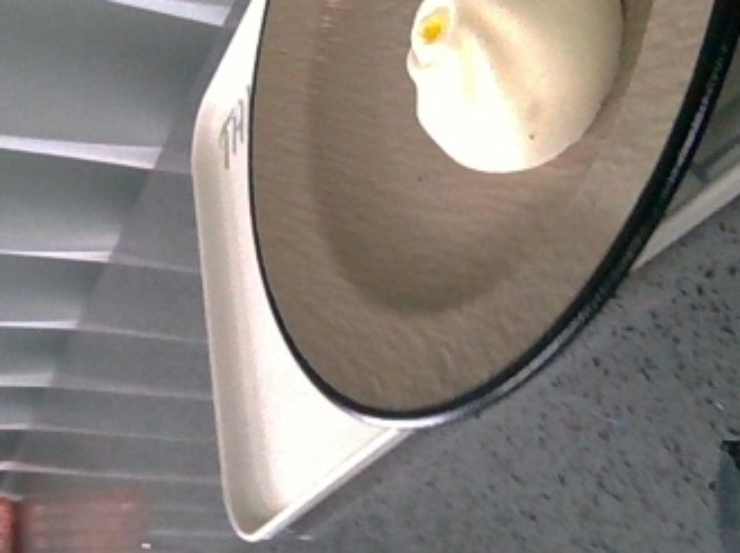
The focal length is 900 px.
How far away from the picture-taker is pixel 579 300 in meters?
0.184

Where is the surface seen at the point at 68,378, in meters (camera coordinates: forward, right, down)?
(0.858, -0.298, 0.102)

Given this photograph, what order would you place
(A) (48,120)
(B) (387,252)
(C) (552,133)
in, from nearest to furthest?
(C) (552,133), (B) (387,252), (A) (48,120)

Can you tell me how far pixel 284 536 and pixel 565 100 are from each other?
265 millimetres

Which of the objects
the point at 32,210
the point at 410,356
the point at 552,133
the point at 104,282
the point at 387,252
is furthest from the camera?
the point at 104,282

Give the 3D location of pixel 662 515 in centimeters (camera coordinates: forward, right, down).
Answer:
(22.3, 6.9, 5.7)

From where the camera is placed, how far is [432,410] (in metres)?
0.218

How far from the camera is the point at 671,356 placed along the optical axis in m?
0.225

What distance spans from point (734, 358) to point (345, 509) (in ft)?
0.619

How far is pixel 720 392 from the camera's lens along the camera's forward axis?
0.213 m

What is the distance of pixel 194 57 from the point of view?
62.1 centimetres

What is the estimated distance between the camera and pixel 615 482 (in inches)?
9.32

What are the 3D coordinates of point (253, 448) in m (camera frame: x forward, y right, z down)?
(0.425, -0.056, 0.082)

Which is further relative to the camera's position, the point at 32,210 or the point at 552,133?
the point at 32,210

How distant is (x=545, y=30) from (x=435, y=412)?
9.1 centimetres

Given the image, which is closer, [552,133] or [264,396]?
[552,133]

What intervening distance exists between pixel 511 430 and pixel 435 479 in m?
0.044

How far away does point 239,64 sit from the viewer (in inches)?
19.04

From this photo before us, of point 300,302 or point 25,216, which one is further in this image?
point 25,216

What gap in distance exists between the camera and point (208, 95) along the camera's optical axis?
0.508m

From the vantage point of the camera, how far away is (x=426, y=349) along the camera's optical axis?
236 mm

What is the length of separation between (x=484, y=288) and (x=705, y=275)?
50 millimetres
